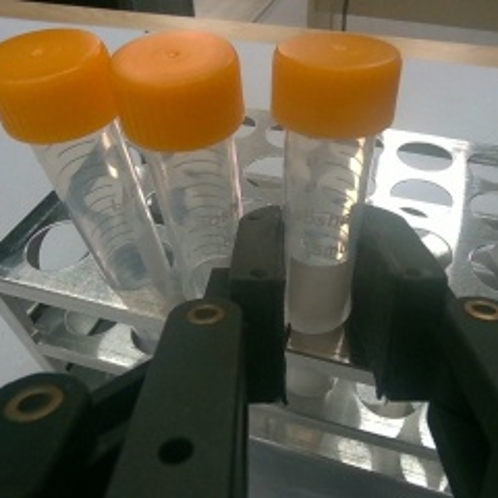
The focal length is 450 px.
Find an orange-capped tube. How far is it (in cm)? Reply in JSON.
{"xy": [177, 88], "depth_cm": 6.4}
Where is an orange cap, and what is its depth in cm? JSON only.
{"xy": [42, 71], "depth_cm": 7.0}
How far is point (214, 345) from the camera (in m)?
0.064
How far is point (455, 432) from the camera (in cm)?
6.9
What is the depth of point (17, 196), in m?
0.251
